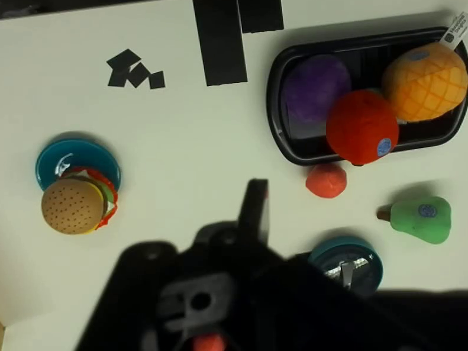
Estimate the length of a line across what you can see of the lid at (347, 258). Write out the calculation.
Real size ≈ 10.8 cm
Endpoints: (320, 242), (381, 279)
Apparent size = √((381 − 320)² + (279 − 242)²) = 71 px
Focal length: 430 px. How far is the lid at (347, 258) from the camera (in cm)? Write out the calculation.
Distance from the camera = focal length × real size ÷ apparent size = 430 × 10.8 ÷ 71 = 65.4 cm
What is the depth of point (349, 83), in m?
0.50
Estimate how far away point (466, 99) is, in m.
0.55
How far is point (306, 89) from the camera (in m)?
0.49
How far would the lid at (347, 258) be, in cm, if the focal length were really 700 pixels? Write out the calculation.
Distance from the camera = focal length × real size ÷ apparent size = 700 × 10.8 ÷ 71 = 106.5 cm
